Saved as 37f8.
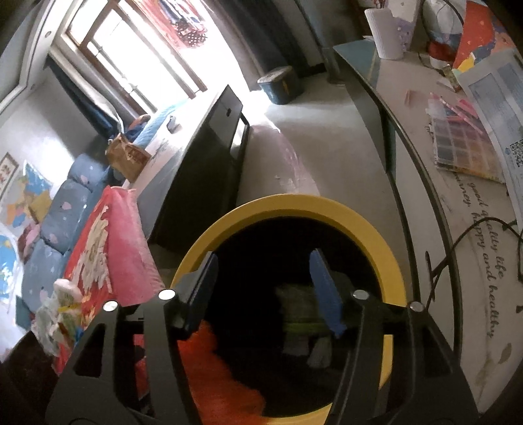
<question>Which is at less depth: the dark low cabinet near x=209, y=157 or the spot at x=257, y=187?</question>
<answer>The dark low cabinet near x=209, y=157, I think.</answer>
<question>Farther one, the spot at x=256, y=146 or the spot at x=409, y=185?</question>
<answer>The spot at x=256, y=146 is the farther one.</answer>
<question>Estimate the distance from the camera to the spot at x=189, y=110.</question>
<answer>About 117.4 cm.</answer>
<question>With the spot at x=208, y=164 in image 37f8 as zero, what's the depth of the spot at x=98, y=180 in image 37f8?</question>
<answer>My estimate is 123.7 cm.</answer>
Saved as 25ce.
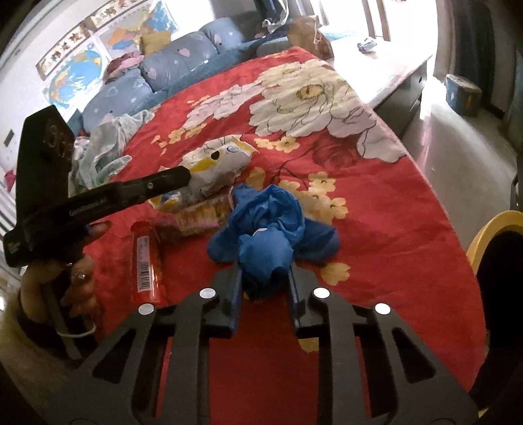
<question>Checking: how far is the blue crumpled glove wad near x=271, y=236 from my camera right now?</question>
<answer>That's 10.4 cm.</answer>
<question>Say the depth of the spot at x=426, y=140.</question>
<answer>Close to 79.2 cm.</answer>
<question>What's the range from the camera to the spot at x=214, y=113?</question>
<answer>Close to 30.3 cm.</answer>
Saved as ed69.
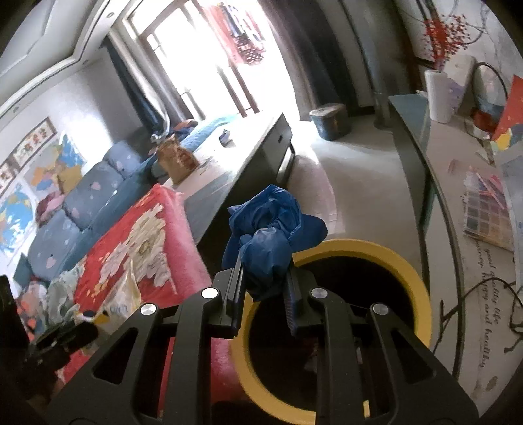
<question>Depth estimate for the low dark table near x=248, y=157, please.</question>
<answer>I'd estimate 91.6 cm.</answer>
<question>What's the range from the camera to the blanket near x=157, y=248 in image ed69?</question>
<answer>36.4 cm, roughly.</answer>
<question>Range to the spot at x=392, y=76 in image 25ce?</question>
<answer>I'd estimate 50.9 cm.</answer>
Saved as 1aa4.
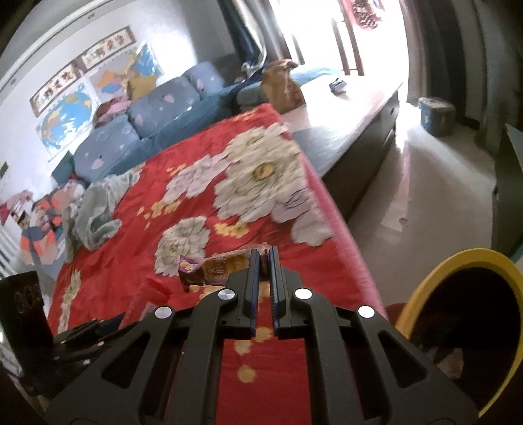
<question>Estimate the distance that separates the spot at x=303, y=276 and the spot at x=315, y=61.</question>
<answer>Around 268.7 cm, point to point.</answer>
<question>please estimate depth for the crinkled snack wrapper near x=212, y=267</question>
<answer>Close to 13.6 cm.</answer>
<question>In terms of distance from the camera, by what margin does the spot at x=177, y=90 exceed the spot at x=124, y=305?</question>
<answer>About 192.6 cm further away.</answer>
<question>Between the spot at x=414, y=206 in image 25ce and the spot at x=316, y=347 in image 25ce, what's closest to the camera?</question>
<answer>The closer one is the spot at x=316, y=347 in image 25ce.</answer>
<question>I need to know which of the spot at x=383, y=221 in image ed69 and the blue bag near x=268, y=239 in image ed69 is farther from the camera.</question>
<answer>The spot at x=383, y=221 in image ed69 is deeper.</answer>
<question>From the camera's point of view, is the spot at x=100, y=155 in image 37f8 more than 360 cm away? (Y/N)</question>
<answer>N</answer>
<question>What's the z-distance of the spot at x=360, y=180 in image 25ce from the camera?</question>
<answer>Depth: 13.9 cm.</answer>
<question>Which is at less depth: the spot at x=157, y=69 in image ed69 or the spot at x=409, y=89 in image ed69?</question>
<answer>The spot at x=409, y=89 in image ed69, it seems.</answer>
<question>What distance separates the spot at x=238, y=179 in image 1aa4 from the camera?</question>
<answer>I'd say 32.3 cm.</answer>
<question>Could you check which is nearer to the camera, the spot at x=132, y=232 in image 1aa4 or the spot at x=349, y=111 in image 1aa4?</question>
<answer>The spot at x=132, y=232 in image 1aa4, by the look of it.</answer>
